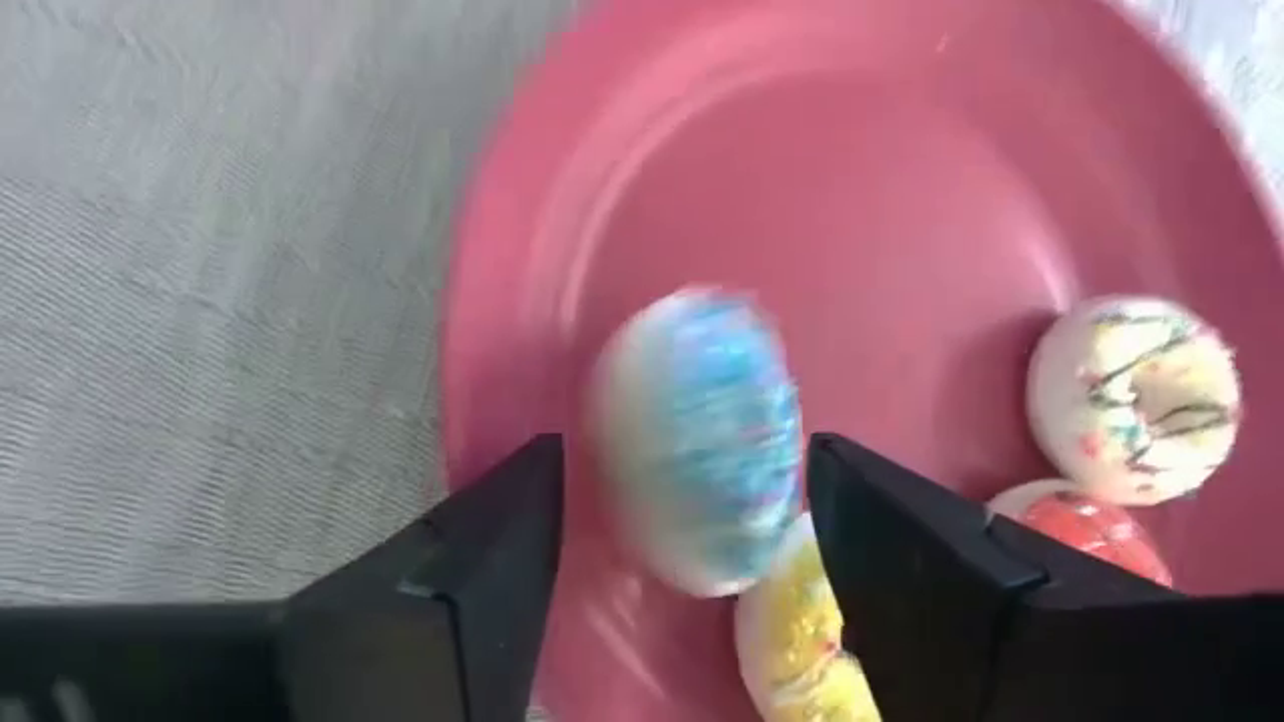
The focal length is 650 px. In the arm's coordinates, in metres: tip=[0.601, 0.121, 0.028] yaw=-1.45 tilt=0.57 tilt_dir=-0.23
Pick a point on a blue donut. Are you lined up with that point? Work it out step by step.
Blue donut: pixel (699, 436)
Going straight down, the gripper lands at: (701, 471)
Gap right in the image ~ -0.003 m
Gap up in the image ~ 0.005 m
Image right, in the arm's axes = (cos(yaw), sin(yaw)) = (cos(-1.45), sin(-1.45)) = (0.121, -0.993)
Image up, in the arm's axes = (-sin(yaw), cos(yaw)) = (0.993, 0.121)
Move = gap right * image right + gap up * image up = -0.003 * (0.121, -0.993) + 0.005 * (0.993, 0.121) = (0.005, 0.004) m
Goal = tip + move = (0.601, 0.121) + (0.005, 0.004) = (0.606, 0.125) m
Length of the move = sqrt(0.005**2 + 0.004**2) = 0.006 m
Lined up (within 0.02 m)? 0.006 < 0.02, so yes
